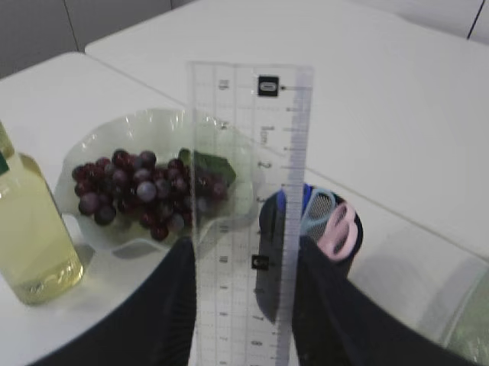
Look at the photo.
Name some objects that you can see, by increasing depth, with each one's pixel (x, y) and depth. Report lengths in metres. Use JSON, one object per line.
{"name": "pink scissors", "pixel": [338, 242], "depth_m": 0.305}
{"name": "bottle of yellow liquid", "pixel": [39, 261], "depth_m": 0.326}
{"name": "red grape bunch", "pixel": [135, 187], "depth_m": 0.378}
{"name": "white glass bowl", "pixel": [164, 133], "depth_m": 0.502}

